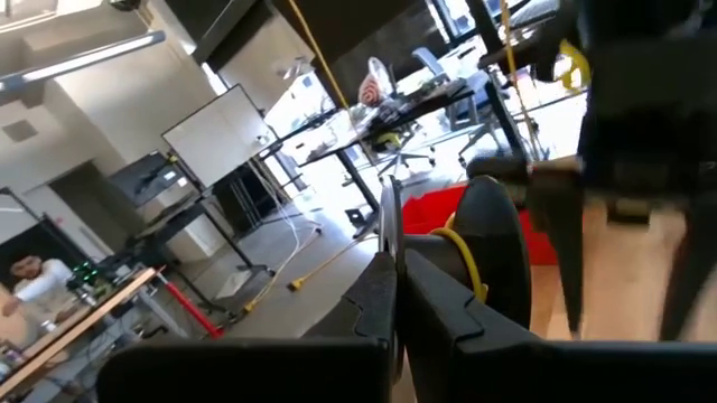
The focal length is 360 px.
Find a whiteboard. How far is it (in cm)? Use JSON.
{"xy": [213, 139], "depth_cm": 401.0}
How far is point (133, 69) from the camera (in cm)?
408.4
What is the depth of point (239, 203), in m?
4.69
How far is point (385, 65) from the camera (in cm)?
365.0
